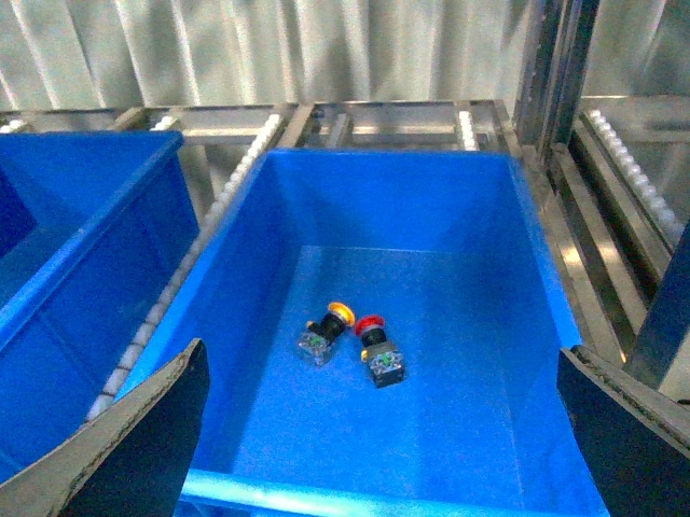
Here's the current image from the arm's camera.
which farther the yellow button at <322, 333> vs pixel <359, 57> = Pixel <359, 57>
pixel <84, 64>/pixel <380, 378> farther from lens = Pixel <84, 64>
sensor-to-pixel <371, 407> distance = 46.7 cm
